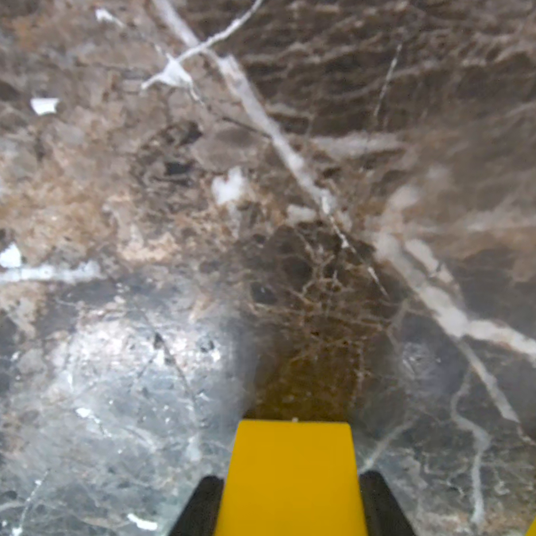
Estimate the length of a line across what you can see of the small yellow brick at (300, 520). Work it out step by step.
Physical size ≈ 3.1 cm
Edges: (214, 520), (365, 520)
Size in pixels = 365 − 214 = 151 px
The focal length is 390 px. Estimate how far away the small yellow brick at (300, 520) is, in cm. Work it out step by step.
Distance from the camera = focal length × physical size ÷ size in pixels = 390 × 3.1 ÷ 151 = 8.0 cm
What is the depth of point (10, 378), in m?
0.11
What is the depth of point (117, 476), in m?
0.12
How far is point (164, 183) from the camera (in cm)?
9.5
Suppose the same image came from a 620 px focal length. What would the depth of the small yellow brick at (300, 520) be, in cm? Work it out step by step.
Distance from the camera = focal length × physical size ÷ size in pixels = 620 × 3.1 ÷ 151 = 12.7 cm
